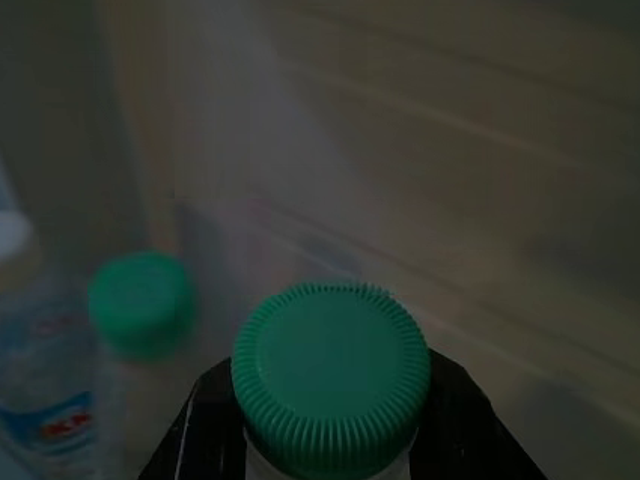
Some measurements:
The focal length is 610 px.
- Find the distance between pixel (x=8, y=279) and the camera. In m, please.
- I'd estimate 0.218 m.
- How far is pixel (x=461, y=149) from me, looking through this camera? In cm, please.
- 19.4 cm from the camera.
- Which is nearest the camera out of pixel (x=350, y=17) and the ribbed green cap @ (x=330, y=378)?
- The ribbed green cap @ (x=330, y=378), it seems.
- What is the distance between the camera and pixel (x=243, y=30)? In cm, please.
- It's roughly 22.4 cm from the lens.
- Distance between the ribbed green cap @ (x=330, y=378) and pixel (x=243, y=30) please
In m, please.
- Around 0.171 m.
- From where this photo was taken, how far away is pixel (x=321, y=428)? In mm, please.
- Roughly 79 mm from the viewpoint.
